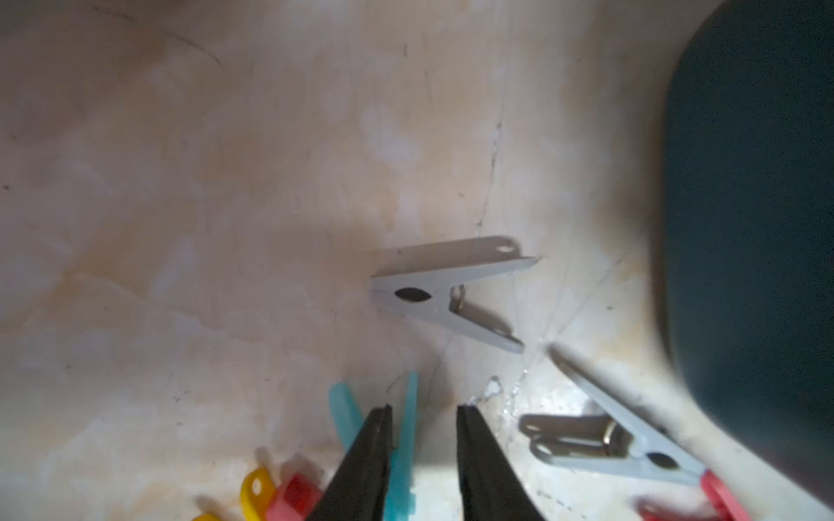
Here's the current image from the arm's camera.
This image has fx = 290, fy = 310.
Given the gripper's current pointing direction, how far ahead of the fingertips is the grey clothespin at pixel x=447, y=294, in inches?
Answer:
0.7in
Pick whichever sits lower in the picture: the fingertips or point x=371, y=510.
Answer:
point x=371, y=510
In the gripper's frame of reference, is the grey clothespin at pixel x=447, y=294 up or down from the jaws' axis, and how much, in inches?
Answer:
1.4in up
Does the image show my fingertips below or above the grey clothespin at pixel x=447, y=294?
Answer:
below
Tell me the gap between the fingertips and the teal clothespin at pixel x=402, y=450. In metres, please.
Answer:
0.017m
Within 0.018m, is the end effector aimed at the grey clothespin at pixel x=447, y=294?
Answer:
no
